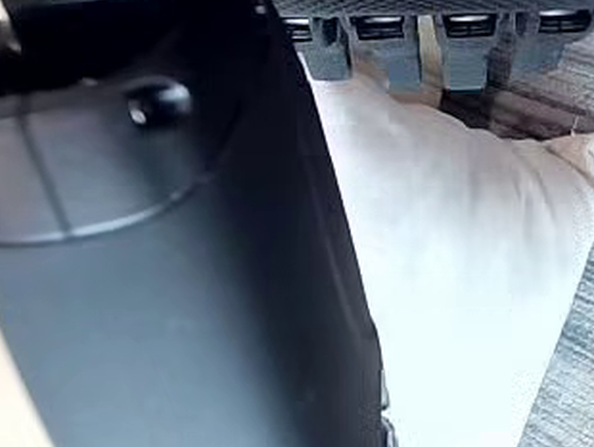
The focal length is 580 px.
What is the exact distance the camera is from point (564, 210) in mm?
513

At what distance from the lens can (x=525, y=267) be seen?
47.6 cm

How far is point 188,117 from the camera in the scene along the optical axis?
5.1 centimetres

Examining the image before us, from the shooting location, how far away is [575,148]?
1.833 feet

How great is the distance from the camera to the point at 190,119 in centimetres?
5.1

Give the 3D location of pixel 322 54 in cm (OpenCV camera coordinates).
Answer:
(0.6, -3.8, 12.8)

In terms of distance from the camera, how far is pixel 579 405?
2.033 ft

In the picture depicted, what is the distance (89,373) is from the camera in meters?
0.059

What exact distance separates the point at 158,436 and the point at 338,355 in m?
0.020

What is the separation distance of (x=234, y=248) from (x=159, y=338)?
0.010 metres

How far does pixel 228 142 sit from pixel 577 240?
0.564 metres

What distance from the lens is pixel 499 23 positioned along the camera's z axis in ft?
0.356

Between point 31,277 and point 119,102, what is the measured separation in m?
0.017

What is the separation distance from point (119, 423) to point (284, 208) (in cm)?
2.5

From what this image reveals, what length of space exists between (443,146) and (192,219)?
14.30 inches

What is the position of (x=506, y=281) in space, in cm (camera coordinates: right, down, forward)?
(17.1, 4.8, 45.5)

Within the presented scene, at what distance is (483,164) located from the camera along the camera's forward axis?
0.428 metres

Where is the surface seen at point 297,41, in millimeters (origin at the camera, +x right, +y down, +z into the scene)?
(0, -38, 118)
